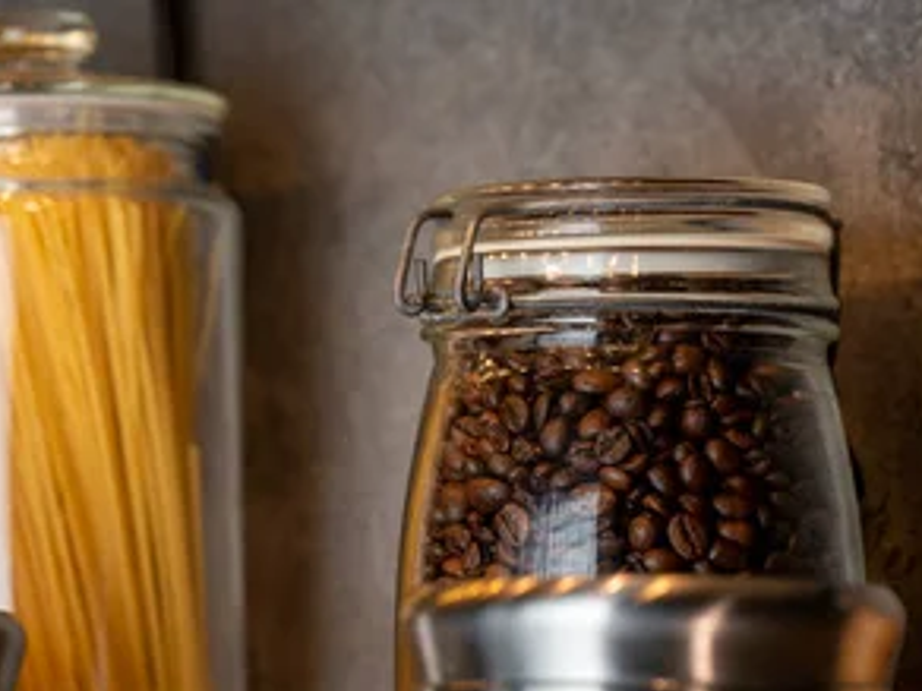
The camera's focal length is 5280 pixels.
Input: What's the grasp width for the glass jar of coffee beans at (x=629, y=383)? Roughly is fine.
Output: 9 cm.
